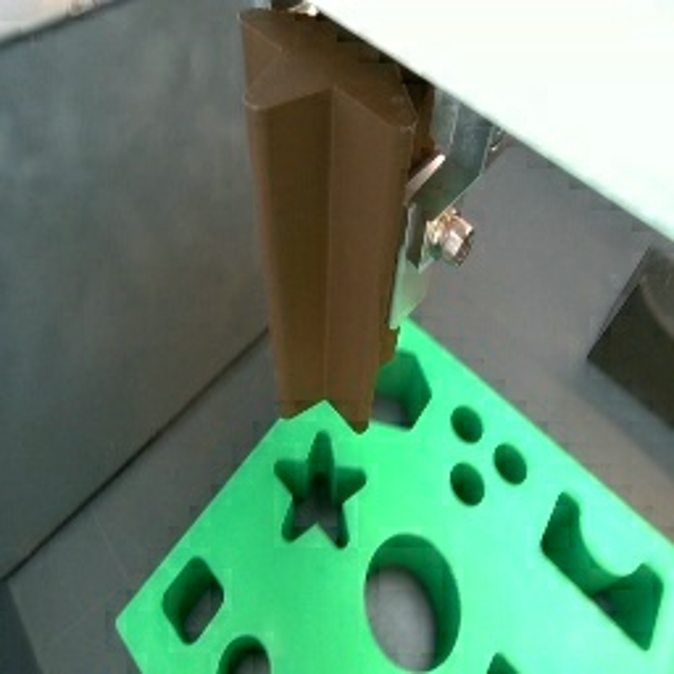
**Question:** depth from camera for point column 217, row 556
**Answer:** Around 0.227 meters.

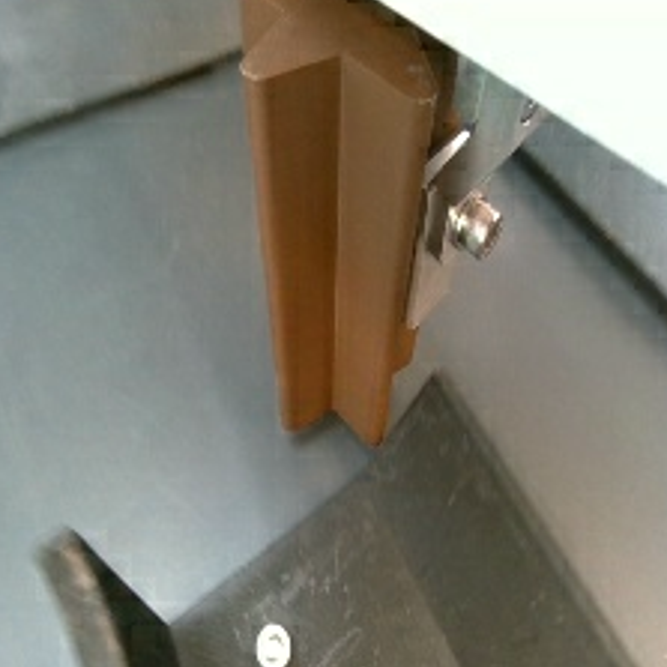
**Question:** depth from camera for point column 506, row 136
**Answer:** Around 0.110 meters.

